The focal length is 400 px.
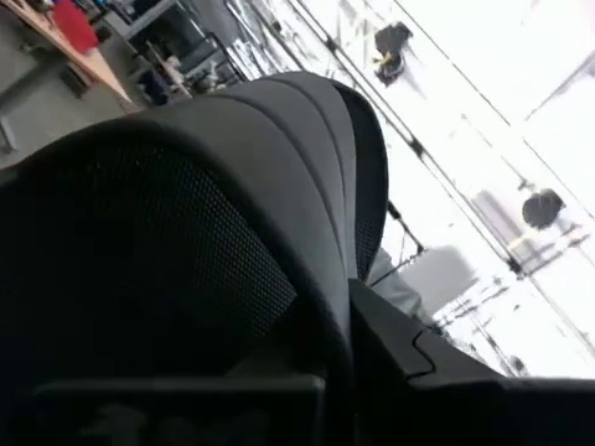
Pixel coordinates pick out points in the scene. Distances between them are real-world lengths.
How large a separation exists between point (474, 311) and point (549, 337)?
78.2 centimetres

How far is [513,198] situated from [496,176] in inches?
10.84

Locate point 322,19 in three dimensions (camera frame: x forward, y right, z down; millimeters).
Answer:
(4137, 261, -2107)

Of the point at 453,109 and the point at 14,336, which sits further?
the point at 453,109

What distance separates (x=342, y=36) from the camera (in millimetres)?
4081

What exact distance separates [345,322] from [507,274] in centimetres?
464.4

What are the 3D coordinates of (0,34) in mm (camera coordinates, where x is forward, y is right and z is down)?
(3164, -2377, -1514)

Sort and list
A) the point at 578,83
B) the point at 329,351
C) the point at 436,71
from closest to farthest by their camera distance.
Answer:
the point at 329,351
the point at 578,83
the point at 436,71

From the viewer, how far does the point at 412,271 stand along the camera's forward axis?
434.0 centimetres

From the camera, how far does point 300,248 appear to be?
80mm

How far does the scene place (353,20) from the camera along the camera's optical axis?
13.197 feet

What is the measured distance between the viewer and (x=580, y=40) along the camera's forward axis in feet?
9.459

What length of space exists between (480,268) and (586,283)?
3.029 feet

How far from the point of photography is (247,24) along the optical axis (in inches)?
173.68

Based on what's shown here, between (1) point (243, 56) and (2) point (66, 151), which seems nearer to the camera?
(2) point (66, 151)

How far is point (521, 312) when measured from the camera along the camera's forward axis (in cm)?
420.9

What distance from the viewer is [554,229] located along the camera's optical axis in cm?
383.4

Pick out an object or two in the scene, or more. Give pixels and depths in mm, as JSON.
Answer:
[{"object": "slide itself", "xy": [268, 185], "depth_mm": 80}]
